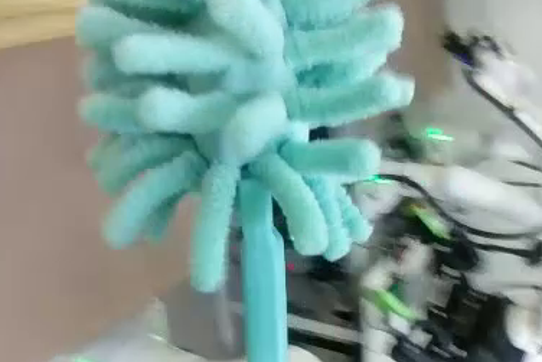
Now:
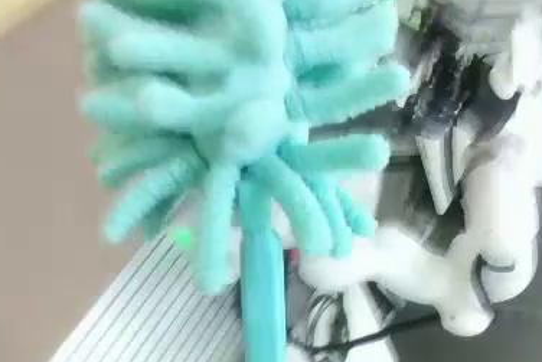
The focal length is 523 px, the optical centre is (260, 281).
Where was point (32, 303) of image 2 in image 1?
out of view
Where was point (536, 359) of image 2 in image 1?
out of view
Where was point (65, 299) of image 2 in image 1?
out of view
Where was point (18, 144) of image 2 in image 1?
out of view
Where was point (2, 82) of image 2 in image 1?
out of view
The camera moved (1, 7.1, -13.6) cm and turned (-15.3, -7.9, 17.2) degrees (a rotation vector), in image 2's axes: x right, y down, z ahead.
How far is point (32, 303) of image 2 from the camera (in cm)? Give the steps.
Same point in image 1: out of view, so can't triangulate
Estimated depth ≈ 71.0 cm
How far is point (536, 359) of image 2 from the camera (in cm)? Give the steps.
Same point in image 1: out of view, so can't triangulate
Estimated depth ≈ 274.1 cm
